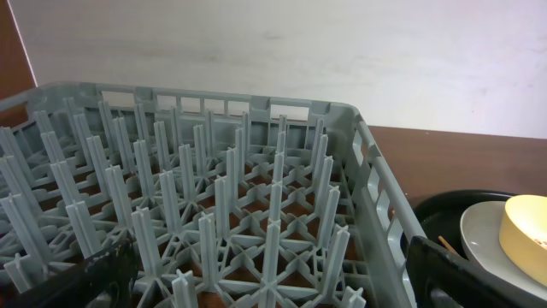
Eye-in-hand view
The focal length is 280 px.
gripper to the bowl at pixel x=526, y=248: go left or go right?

right

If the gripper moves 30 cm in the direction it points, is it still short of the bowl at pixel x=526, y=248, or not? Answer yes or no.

No

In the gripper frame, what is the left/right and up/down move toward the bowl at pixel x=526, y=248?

Right: 25.7 cm and down: 13.6 cm

